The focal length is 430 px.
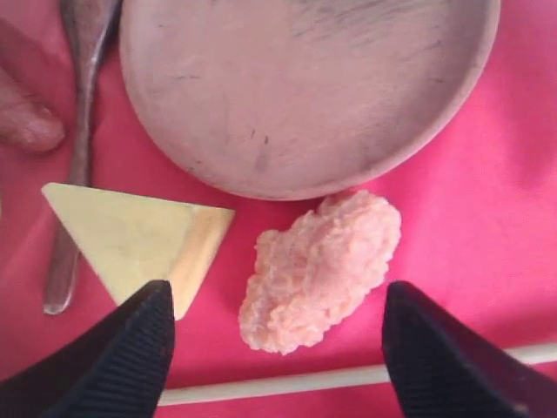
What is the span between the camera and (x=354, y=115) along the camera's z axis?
0.543 ft

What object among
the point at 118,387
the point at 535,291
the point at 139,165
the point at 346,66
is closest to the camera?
the point at 118,387

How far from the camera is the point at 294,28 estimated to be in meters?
0.178

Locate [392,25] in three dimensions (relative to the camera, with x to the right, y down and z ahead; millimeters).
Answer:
(44, -64, 167)

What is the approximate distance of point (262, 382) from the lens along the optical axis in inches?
6.59

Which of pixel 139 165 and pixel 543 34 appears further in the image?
pixel 139 165

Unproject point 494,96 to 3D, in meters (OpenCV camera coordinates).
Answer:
(0.079, -0.035, 0.157)

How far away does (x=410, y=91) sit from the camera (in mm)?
160

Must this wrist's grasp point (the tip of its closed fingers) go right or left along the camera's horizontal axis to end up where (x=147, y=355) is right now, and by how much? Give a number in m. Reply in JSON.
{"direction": "left", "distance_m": 0.031}

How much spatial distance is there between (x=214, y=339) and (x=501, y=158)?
5.14 inches

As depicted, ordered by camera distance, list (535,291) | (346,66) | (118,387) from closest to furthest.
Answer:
1. (118,387)
2. (535,291)
3. (346,66)

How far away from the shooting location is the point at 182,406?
0.582 feet

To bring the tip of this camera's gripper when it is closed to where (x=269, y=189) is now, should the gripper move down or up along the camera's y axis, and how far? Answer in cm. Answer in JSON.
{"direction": "up", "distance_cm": 3.5}

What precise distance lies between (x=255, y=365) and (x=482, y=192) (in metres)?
0.109

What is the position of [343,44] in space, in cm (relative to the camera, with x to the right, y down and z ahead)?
(2.6, -5.9, 17.1)

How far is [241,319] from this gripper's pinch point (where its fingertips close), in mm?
46

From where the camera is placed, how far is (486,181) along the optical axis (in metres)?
0.156

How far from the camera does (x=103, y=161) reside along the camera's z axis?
7.86 inches

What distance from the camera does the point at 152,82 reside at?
18.6cm

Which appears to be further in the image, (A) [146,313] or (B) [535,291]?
(B) [535,291]

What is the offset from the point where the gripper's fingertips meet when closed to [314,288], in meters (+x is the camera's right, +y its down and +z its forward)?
(0.011, -0.001, 0.026)

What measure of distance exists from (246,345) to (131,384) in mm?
89

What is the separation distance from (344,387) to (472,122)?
109 millimetres

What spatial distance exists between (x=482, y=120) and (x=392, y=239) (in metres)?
0.056

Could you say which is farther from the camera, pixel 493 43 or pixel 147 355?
pixel 493 43

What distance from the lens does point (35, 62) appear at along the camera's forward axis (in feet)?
0.701

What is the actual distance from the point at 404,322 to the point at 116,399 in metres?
0.065
